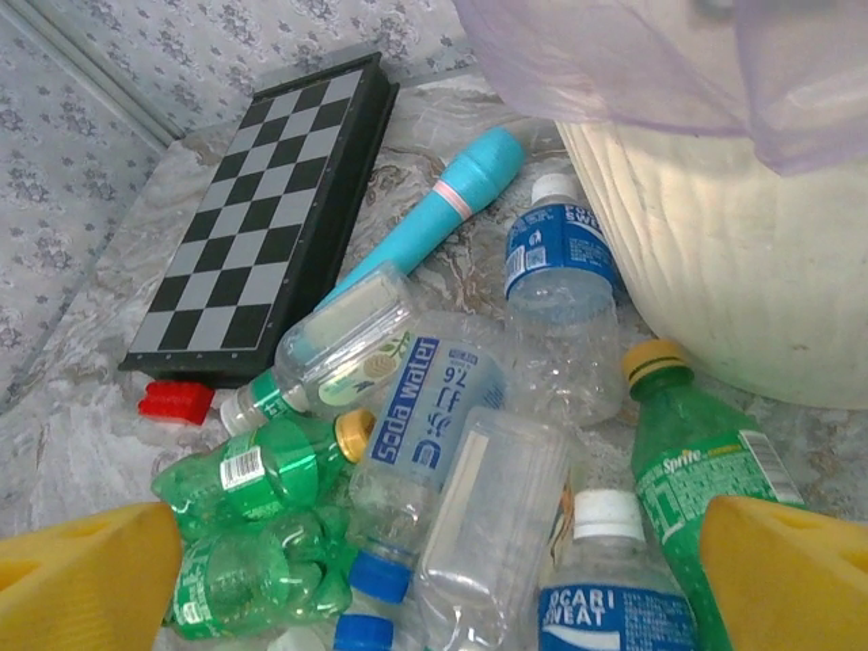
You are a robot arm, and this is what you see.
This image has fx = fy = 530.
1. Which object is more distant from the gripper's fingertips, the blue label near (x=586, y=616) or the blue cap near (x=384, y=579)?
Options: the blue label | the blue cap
the blue cap
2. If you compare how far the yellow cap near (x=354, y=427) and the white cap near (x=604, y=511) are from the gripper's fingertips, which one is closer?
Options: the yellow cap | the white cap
the white cap
